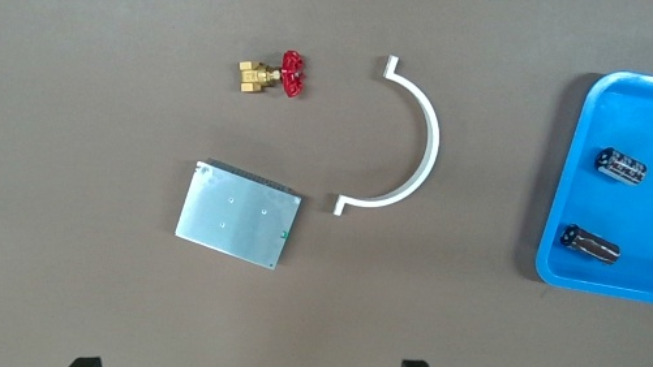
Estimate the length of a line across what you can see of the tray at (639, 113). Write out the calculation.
Real size ≈ 26.4 cm
Opposite edges: (614, 296), (651, 76)
Size in the image = √((651 - 614)² + (296 - 76)²) = 223 px
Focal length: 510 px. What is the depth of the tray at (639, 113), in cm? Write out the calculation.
Depth = focal length · real size / size in the image = 510 · 26.4 / 223 = 60.4 cm
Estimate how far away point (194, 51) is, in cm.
60.0
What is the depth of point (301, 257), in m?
0.658
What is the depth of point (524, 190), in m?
0.623
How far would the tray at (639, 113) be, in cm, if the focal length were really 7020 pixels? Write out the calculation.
Depth = focal length · real size / size in the image = 7020 · 26.4 / 223 = 831.1 cm
